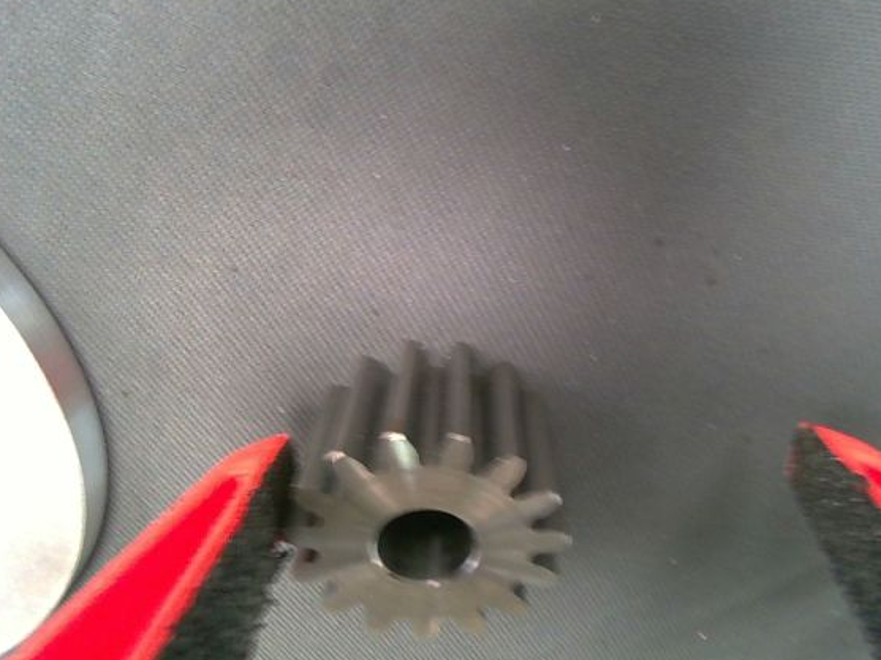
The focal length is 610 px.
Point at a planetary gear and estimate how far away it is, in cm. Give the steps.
Location: (431, 534)
Endpoints: (424, 633), (440, 368)
Size in pixels = sqrt((440 - 424)^2 + (633 - 368)^2) = 265 px
Actual size ≈ 3.9 cm
Distance = focal length * actual size / size in pixels = 610 * 3.9 / 265 = 9.0 cm
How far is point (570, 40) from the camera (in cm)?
8.2
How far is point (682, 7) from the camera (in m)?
0.081
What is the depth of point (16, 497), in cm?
10.3
